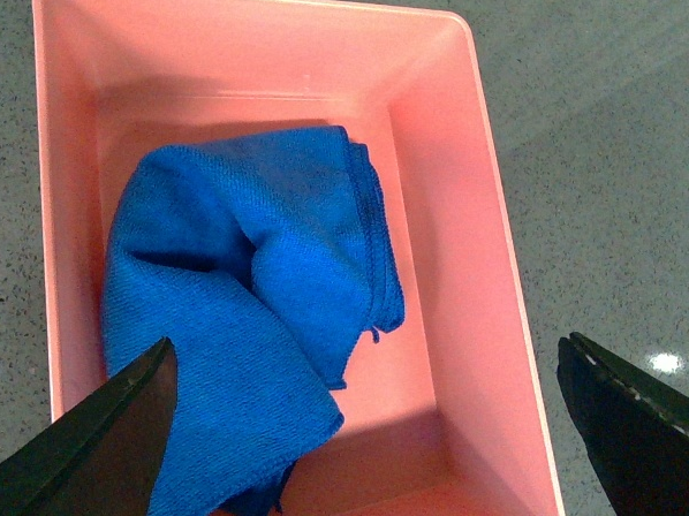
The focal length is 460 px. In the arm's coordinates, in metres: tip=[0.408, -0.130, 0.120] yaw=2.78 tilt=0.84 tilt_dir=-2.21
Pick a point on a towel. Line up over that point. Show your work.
Towel: at (245, 309)
Going straight down, the gripper lands at: (243, 363)
Gap right in the image ≈ -0.001 m
Gap up in the image ≈ 0.029 m
Image right, in the arm's axes = (cos(yaw), sin(yaw)) = (cos(2.78), sin(2.78)) = (-0.935, 0.354)
Image up, in the arm's axes = (-sin(yaw), cos(yaw)) = (-0.354, -0.935)
Move = gap right · image right + gap up · image up = -0.001 · (-0.935, 0.354) + 0.029 · (-0.354, -0.935) = (-0.009, -0.027) m
Goal = tip + move = (0.408, -0.130) + (-0.009, -0.027) = (0.399, -0.157) m
Distance to move = √((-0.009)² + (-0.027)²) = 0.028 m
Lined up before the move (within 0.02 m)? 0.028 ≥ 0.02, so no
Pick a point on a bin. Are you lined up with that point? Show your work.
Bin: at (459, 228)
Going straight down, the gripper lands at: (243, 363)
Gap right in the image ≈ 0.141 m
Gap up in the image ≈ 0.093 m
Image right, in the arm's axes = (cos(yaw), sin(yaw)) = (cos(2.78), sin(2.78)) = (-0.935, 0.354)
Image up, in the arm's axes = (-sin(yaw), cos(yaw)) = (-0.354, -0.935)
Move = gap right · image right + gap up · image up = 0.141 · (-0.935, 0.354) + 0.093 · (-0.354, -0.935) = (-0.165, -0.037) m
Goal = tip + move = (0.408, -0.130) + (-0.165, -0.037) = (0.243, -0.167) m
Distance to move = √((-0.165)² + (-0.037)²) = 0.169 m
Lined up (within 0.02 m)? 0.169 ≥ 0.02, so no
